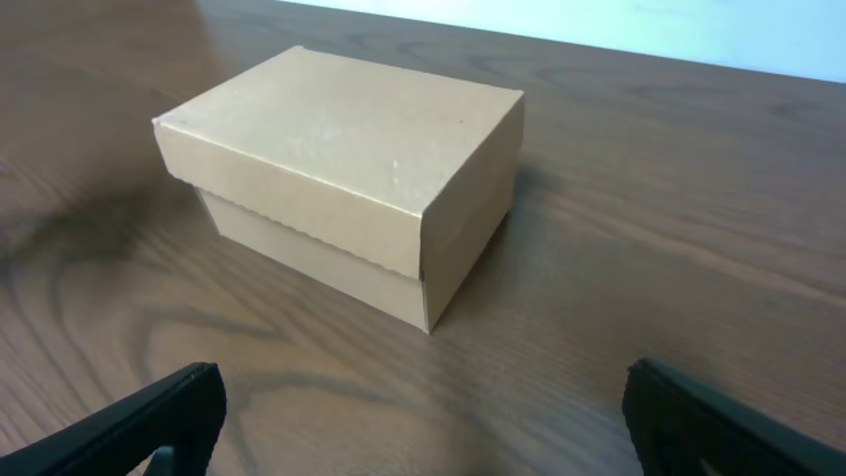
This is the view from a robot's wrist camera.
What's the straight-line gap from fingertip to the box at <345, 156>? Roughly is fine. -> 0.16 metres
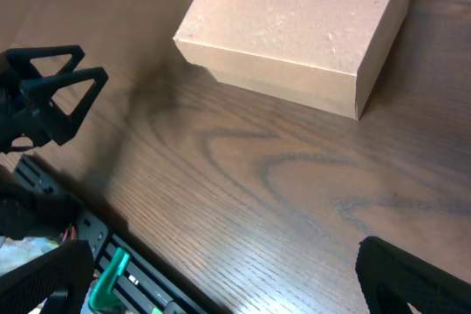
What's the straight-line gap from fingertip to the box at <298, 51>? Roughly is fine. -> 0.20 metres
